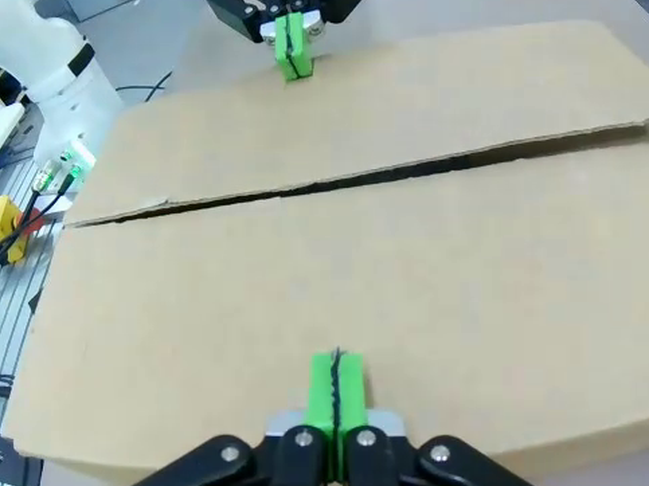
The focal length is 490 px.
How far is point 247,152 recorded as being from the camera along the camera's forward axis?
24.5 cm

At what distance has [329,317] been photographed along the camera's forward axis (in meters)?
0.171

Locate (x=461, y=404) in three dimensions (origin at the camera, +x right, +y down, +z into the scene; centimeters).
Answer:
(4.2, 4.9, 14.0)

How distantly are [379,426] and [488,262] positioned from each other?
0.081 m

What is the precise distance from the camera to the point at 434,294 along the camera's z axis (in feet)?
0.543

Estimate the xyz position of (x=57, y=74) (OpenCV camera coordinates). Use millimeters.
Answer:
(-345, -223, 545)

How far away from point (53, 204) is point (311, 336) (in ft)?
1.941

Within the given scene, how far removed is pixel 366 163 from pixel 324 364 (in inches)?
4.02

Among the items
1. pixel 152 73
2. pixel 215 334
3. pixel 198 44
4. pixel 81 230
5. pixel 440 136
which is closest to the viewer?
pixel 215 334

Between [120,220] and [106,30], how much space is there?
3.428m

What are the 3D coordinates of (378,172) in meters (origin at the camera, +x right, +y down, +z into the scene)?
(0.023, -0.031, 0.210)

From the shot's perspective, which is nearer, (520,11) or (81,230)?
(81,230)

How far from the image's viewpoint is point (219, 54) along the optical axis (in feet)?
1.783

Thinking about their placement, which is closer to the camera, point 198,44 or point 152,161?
point 152,161

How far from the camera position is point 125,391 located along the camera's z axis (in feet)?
0.570

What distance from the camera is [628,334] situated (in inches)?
5.39

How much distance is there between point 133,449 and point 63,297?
0.309 ft

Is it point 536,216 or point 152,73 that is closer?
point 536,216

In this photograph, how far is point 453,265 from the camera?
6.72 inches

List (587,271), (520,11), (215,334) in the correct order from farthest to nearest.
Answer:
(520,11)
(215,334)
(587,271)

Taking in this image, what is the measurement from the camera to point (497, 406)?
0.448 ft

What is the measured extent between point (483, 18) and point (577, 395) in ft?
1.408

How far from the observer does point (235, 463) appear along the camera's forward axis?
9.4 cm
